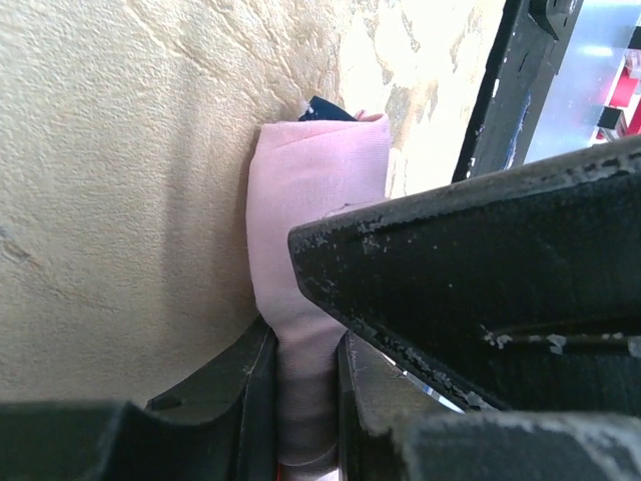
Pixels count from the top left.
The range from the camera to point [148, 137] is 0.092 m.
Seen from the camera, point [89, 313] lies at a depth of 0.096 m.
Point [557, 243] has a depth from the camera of 0.057 m.
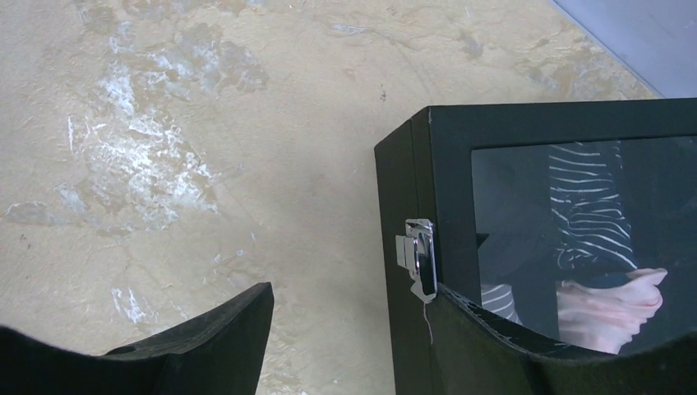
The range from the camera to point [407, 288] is 0.199 m.
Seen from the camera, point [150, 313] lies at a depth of 0.218 m.
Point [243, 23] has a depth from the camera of 0.233 m.
